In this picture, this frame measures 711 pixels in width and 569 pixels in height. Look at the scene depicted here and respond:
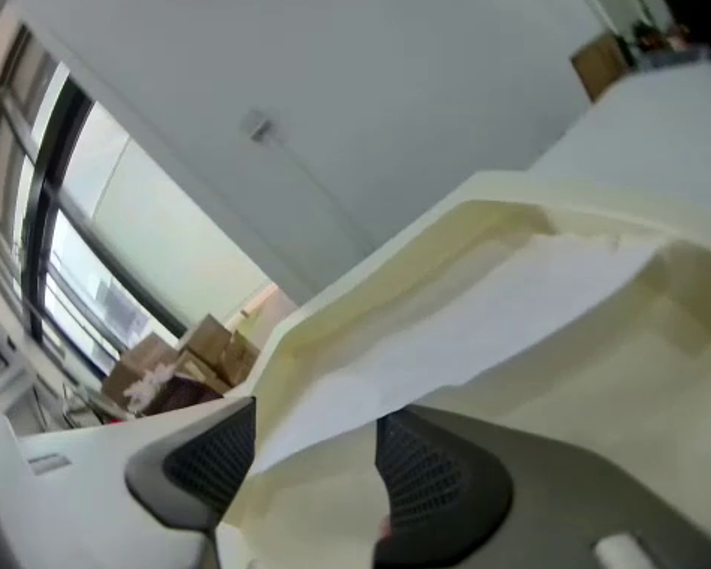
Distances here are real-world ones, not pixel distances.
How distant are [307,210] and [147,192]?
104.1cm

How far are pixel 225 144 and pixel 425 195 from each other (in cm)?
72.5

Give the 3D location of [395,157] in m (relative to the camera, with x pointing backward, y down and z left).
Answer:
(-0.720, -0.424, -0.147)

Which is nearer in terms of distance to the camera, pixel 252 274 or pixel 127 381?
pixel 127 381

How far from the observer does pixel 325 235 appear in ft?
2.634

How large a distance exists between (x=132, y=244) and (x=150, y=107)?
0.935 metres

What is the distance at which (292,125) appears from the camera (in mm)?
640

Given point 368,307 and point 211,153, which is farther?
point 211,153

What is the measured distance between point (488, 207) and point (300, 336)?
213 millimetres

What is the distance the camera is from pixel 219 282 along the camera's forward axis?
1171mm

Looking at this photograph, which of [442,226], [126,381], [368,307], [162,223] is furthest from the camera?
[162,223]

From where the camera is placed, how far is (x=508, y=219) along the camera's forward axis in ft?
0.547

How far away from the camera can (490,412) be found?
4.48 inches

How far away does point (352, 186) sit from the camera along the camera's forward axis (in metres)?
0.745

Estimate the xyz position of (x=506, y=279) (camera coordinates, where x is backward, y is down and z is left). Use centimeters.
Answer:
(-16.5, -0.5, -11.7)

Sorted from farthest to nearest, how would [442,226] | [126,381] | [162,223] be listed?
[162,223], [126,381], [442,226]

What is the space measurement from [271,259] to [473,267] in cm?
74.9

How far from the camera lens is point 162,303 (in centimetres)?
116.7

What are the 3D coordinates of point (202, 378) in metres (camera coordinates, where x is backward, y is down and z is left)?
(-0.731, 0.381, 0.600)

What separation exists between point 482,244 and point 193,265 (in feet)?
4.604

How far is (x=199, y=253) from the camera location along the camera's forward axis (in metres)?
1.087

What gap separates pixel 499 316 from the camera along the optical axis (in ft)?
0.505
